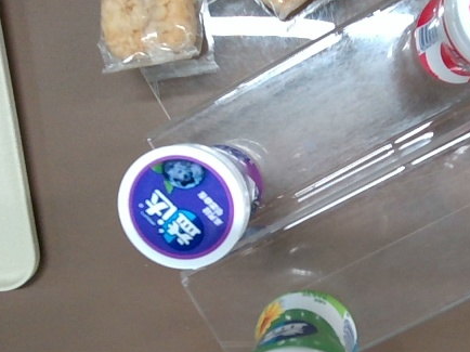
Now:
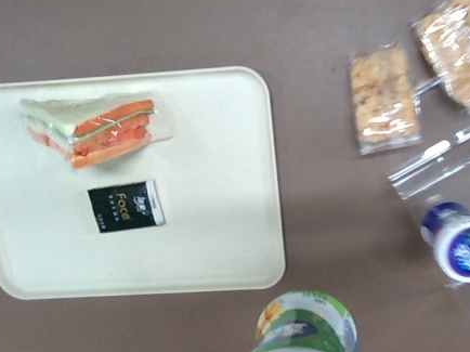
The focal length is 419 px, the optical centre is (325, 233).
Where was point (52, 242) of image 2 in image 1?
out of view
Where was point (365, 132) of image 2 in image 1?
[112, 39]
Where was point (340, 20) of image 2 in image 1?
out of view
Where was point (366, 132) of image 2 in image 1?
[113, 39]
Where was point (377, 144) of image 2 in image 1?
[128, 57]
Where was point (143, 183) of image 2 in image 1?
out of view
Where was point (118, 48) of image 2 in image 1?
out of view
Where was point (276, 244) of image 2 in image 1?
[25, 224]
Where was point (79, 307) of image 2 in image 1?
out of view
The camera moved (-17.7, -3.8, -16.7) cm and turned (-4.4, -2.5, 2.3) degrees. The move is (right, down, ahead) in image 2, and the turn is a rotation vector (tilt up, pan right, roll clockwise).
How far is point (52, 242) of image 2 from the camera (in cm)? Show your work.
In image 1: out of view, so can't triangulate
Estimated depth ≈ 53.6 cm
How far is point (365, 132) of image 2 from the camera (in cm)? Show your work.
In image 1: (112, 39)
Lens distortion: small
With the camera's turn undone = (112, 39) rotated by (4.4, 2.5, -2.3) degrees = (119, 12)
Shift in x = 119 - 365 = -246 px
Pixels from centre = 119 - 325 = -206 px
Depth = (focal length × move right - pixels from centre × move ahead) / shift = (419 × (-17.7) - (-206) × (-16.7)) / (-246) = (-7416.3 - 3440.2) / (-246) = -10856.5 / (-246) = 44.1 cm
